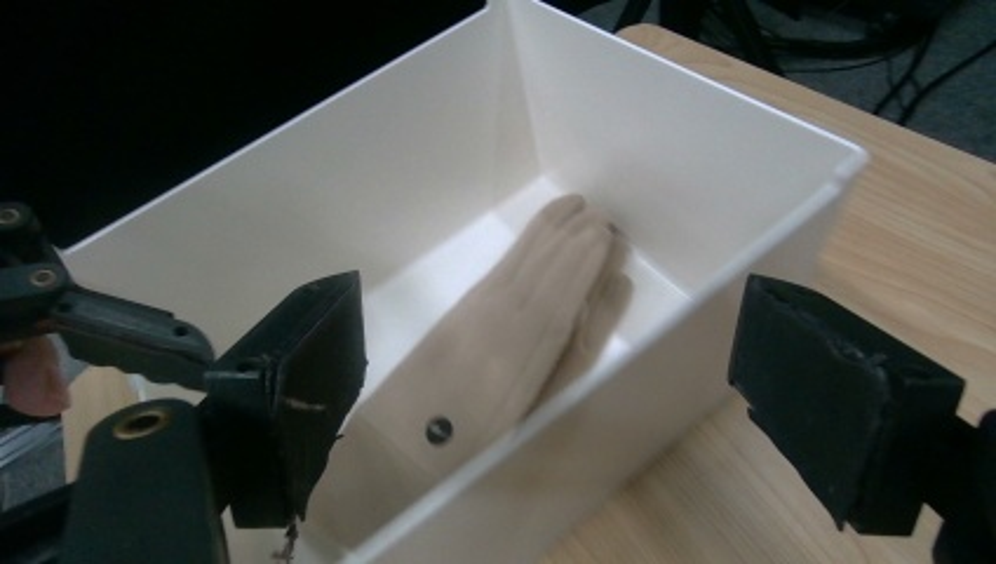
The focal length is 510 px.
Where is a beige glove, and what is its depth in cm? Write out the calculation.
Location: (459, 393)
Edge pixels: (327, 533), (609, 230)
Size in pixels = √((609 - 327)² + (533 - 230)²) = 414 px
Actual size ≈ 22.3 cm
Distance = focal length · actual size / size in pixels = 510 · 22.3 / 414 = 27.5 cm
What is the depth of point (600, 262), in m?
0.287
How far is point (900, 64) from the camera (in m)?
1.220
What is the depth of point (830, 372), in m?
0.072
